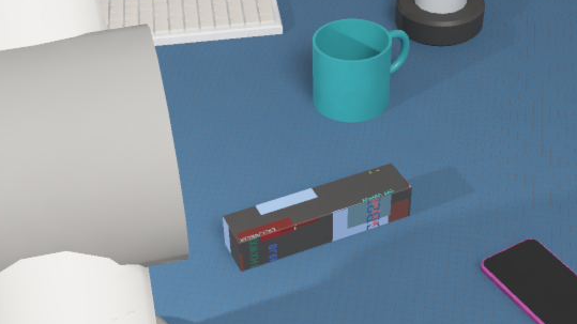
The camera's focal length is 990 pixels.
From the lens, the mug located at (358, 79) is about 42.4 in away.
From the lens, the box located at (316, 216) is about 37.0 in away.
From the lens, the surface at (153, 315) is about 13.3 in away.
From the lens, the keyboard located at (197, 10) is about 50.5 in away.
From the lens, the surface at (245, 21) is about 49.5 in away.
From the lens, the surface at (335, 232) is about 37.8 in away.
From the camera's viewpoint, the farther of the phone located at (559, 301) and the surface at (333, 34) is the surface at (333, 34).
